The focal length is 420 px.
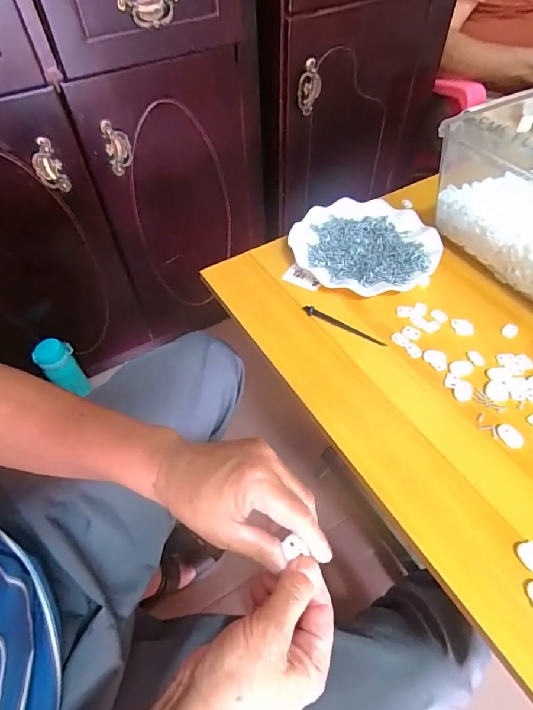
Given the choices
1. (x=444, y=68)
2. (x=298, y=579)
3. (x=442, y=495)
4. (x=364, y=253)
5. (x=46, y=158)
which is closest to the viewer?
(x=298, y=579)

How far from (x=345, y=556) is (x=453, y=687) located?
1.439ft

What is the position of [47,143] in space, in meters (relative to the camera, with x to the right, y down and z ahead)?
(-0.335, -0.325, 0.640)

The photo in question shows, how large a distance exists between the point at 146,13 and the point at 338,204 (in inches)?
14.67

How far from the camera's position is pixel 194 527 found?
314 mm

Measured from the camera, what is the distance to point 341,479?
2.723 ft

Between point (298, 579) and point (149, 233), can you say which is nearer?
point (298, 579)

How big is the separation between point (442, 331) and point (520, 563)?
23.8 centimetres

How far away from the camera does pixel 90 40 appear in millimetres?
572

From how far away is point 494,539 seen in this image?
13.70 inches

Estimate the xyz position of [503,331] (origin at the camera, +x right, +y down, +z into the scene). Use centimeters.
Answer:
(26.5, -2.6, 47.5)

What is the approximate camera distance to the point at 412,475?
0.38 m

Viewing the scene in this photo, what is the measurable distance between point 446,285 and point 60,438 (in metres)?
0.45

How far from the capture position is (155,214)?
2.759 feet

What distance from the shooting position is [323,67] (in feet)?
2.52

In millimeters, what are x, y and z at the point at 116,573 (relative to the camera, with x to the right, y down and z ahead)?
(-155, 226, 441)

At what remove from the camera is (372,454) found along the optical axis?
1.301 feet

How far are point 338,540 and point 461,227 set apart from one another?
1.977ft

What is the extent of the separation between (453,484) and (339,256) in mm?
300

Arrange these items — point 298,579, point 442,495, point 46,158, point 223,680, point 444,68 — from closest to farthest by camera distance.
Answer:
point 223,680, point 298,579, point 442,495, point 46,158, point 444,68

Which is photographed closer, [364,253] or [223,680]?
[223,680]

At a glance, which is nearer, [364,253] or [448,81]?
[364,253]

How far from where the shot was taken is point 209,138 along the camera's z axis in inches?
30.73
